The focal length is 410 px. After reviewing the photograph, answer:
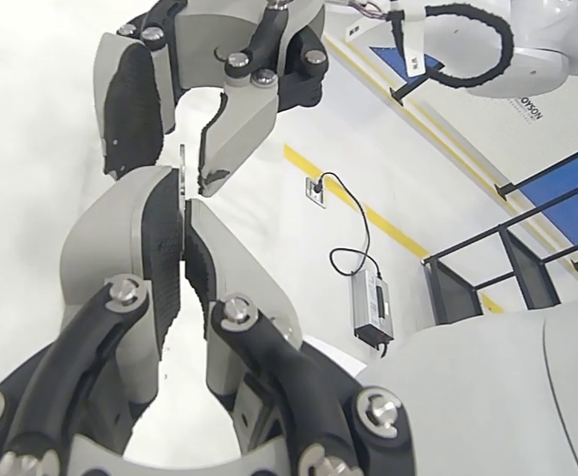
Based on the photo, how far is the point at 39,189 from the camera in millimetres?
236

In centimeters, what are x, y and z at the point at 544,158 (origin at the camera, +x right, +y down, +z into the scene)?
(236.9, -75.3, 435.6)

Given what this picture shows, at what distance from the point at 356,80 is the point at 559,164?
7.203 feet

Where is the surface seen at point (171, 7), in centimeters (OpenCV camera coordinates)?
(-4.8, -9.8, 16.1)

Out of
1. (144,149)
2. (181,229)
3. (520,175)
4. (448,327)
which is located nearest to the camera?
(181,229)

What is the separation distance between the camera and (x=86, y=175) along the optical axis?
270 mm

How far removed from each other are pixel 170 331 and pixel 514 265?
213.7 cm

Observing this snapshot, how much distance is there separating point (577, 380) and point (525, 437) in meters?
0.053

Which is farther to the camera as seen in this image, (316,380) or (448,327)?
(448,327)

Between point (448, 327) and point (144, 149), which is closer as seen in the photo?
point (144, 149)

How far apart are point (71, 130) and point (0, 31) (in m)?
0.099

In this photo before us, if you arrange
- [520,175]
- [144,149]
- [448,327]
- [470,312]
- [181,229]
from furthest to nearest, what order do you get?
[520,175], [470,312], [448,327], [144,149], [181,229]

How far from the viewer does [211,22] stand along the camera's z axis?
0.166m

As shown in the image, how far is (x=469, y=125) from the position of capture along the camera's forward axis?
13.610 feet

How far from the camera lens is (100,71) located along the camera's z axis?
0.138 meters

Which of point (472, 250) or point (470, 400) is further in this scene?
point (472, 250)

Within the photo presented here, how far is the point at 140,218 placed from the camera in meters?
0.098

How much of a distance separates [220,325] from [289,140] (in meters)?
2.155

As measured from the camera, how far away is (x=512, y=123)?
13.512 feet

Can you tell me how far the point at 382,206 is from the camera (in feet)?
8.575

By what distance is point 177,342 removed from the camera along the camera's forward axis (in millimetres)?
278

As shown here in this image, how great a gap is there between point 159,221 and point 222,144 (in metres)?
0.041

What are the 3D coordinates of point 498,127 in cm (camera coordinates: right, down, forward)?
(188.6, -102.1, 415.5)
